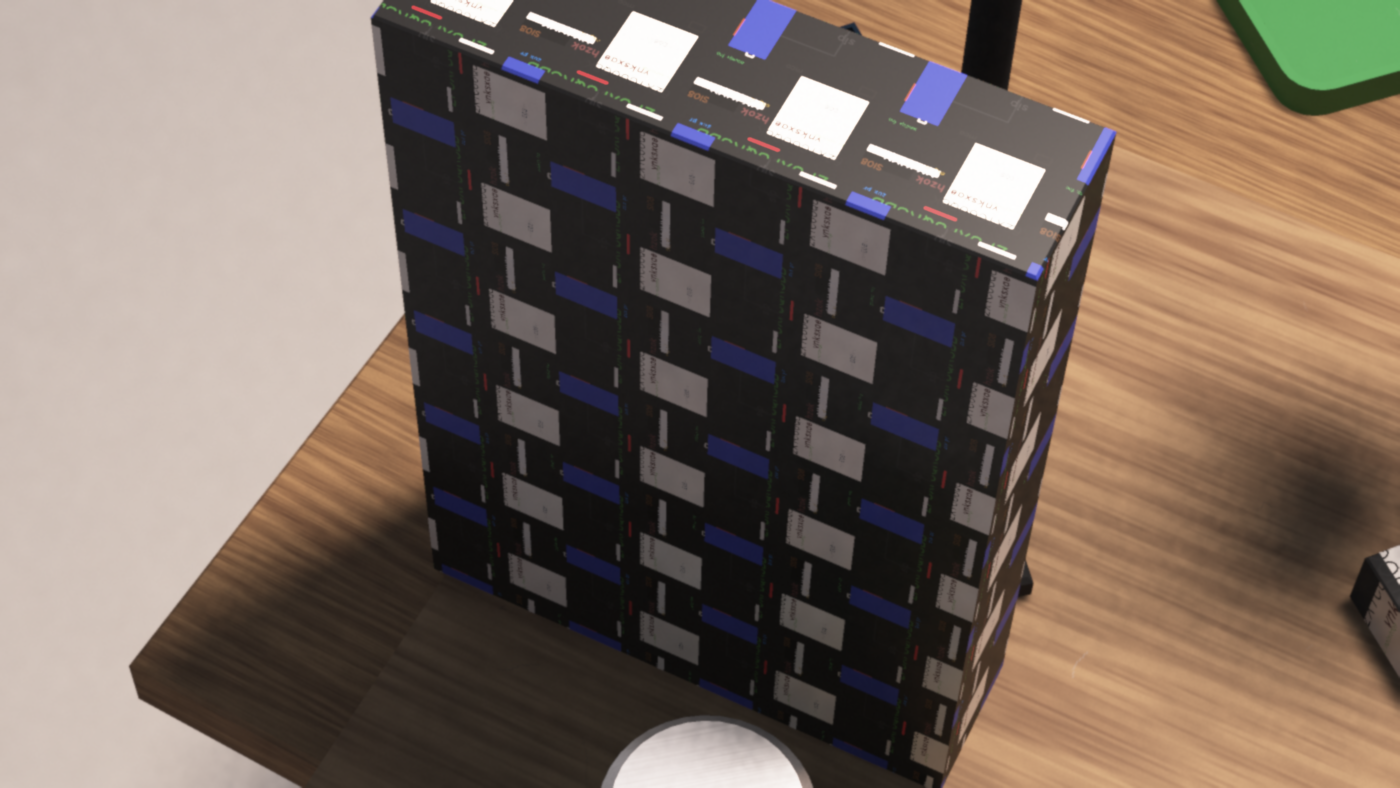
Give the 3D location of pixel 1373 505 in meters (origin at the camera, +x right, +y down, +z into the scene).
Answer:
(0.249, 0.041, 1.066)

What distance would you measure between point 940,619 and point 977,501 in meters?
0.073

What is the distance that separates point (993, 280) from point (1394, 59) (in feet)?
1.601

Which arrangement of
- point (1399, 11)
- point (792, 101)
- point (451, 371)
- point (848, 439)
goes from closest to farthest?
point (792, 101) < point (848, 439) < point (451, 371) < point (1399, 11)

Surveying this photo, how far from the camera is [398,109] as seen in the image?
2.711 feet

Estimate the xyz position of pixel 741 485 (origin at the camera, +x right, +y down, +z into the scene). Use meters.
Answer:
(0.013, 0.029, 0.899)

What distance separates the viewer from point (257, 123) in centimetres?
216.5

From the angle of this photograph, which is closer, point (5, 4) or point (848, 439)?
point (848, 439)

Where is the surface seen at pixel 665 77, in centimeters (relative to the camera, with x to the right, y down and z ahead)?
(-0.9, -8.6, 78.6)

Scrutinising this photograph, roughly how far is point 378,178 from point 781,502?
1284mm

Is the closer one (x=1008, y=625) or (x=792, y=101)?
(x=792, y=101)

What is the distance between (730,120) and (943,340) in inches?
3.31

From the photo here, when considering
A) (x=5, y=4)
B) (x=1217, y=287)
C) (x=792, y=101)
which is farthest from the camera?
(x=5, y=4)

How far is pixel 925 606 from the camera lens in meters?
0.903

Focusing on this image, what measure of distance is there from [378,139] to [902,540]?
1.335 meters

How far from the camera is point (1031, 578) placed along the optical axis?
40.69 inches

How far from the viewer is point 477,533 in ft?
3.300

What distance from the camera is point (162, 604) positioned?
1.930m

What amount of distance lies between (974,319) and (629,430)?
0.163 metres

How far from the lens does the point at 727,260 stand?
0.808 meters

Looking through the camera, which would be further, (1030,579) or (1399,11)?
(1399,11)

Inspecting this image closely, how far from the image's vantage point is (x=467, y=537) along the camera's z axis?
101.2 centimetres

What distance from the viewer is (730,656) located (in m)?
0.989
